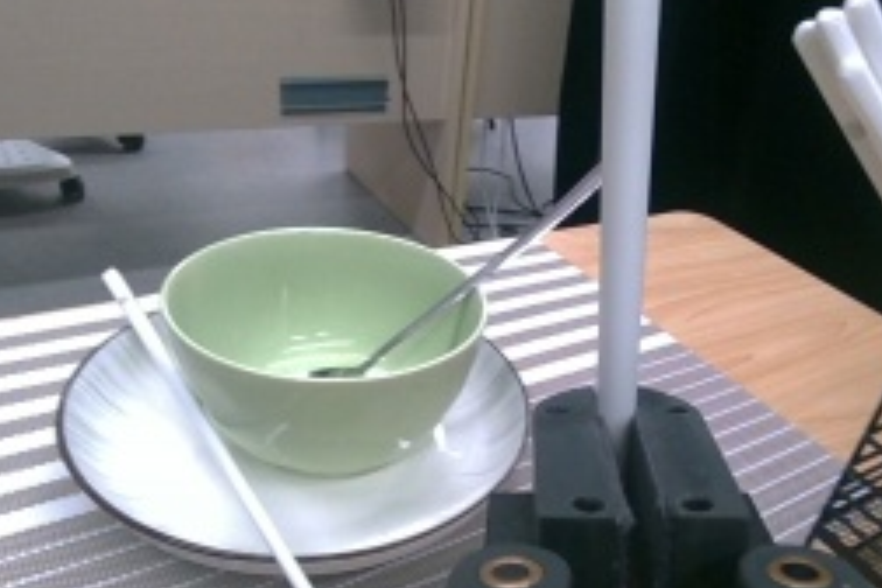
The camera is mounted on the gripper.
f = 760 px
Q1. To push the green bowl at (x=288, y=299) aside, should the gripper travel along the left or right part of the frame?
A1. left

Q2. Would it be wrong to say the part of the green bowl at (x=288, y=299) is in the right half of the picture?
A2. yes

